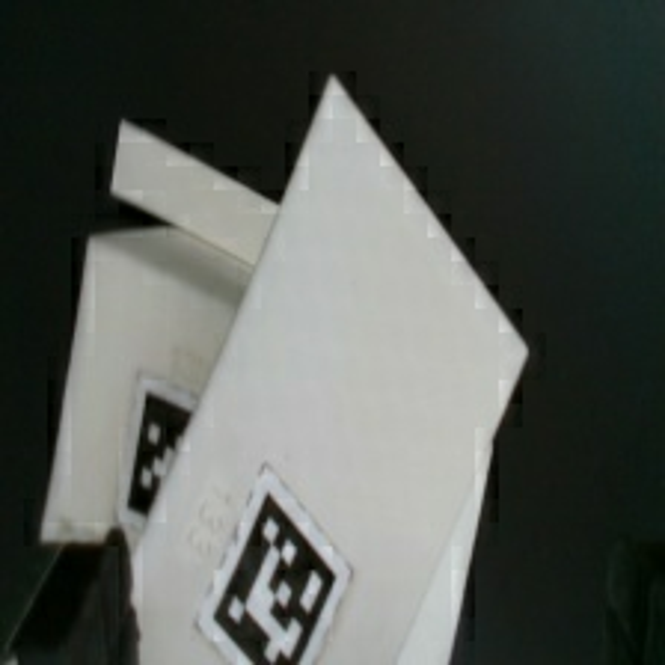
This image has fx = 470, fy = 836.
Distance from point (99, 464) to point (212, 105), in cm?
15.3 cm
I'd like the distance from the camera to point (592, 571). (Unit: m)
0.300 m
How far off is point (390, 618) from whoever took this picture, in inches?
4.1 in
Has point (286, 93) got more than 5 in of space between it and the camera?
yep
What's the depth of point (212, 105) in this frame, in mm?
252 mm
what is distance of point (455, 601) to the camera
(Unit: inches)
5.7 in
